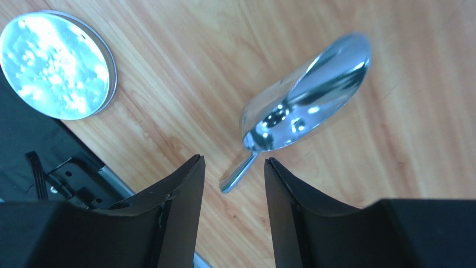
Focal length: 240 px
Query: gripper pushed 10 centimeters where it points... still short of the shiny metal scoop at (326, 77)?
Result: no
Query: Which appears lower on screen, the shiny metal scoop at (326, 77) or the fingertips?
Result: the fingertips
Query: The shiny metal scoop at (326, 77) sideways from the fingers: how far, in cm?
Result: right 6.6 centimeters
